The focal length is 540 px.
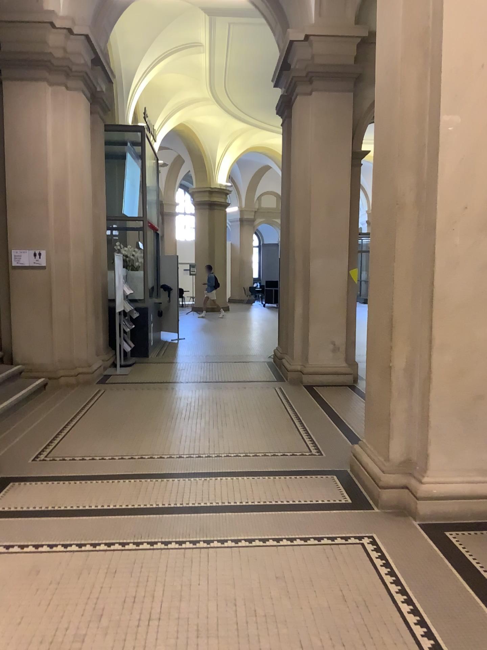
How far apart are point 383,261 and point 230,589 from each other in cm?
222

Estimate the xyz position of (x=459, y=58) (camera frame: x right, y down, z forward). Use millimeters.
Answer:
(1303, -1560, 3246)

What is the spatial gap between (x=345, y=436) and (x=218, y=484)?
4.76ft

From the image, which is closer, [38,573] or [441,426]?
[38,573]

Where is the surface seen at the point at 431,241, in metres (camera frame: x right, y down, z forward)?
(1.18, -0.48, 3.39)

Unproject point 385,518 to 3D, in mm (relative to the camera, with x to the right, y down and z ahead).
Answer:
(903, 1262, 3406)

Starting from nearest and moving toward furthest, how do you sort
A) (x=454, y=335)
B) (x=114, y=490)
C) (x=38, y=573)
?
(x=38, y=573), (x=454, y=335), (x=114, y=490)

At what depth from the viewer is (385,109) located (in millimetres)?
3676

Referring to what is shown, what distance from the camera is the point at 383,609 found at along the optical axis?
2.47 metres

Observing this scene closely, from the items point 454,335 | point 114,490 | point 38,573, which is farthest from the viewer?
point 114,490

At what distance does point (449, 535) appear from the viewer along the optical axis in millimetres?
3201

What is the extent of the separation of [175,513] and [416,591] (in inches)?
60.2

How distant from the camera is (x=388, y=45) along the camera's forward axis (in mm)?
3646

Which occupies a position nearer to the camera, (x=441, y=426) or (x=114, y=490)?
(x=441, y=426)

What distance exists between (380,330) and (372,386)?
0.47 metres

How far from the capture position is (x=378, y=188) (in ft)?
12.3

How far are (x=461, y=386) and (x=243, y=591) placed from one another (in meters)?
1.79

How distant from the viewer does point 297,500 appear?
12.0 ft

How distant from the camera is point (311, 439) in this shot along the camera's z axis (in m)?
4.86

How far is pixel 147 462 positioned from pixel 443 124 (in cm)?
324

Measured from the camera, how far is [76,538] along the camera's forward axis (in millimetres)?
3125

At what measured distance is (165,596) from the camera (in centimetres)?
257
